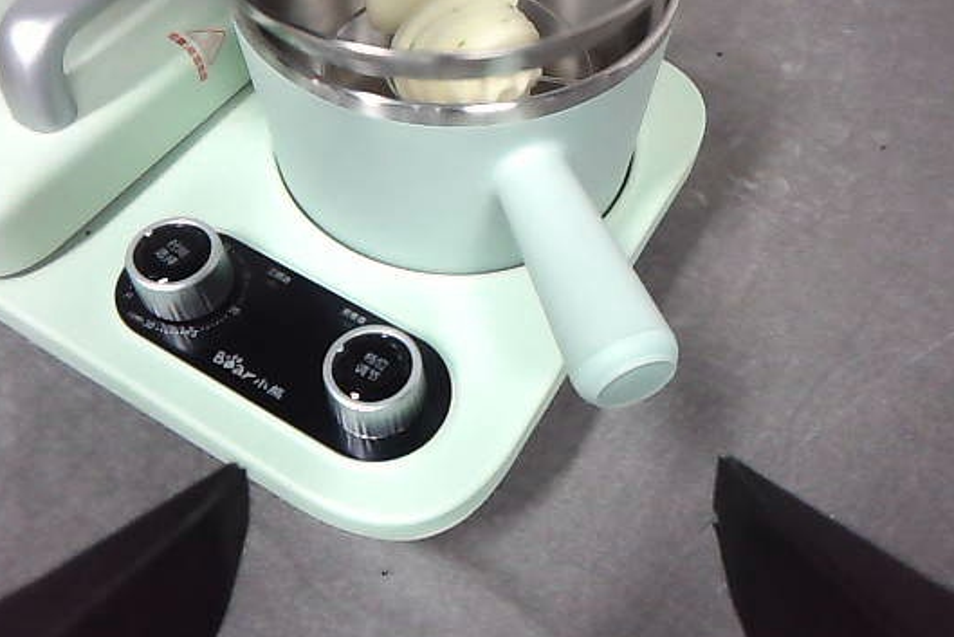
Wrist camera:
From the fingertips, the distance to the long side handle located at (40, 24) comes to 25.1 cm.
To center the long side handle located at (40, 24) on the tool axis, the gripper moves 15.2 cm to the left and 5.7 cm up.
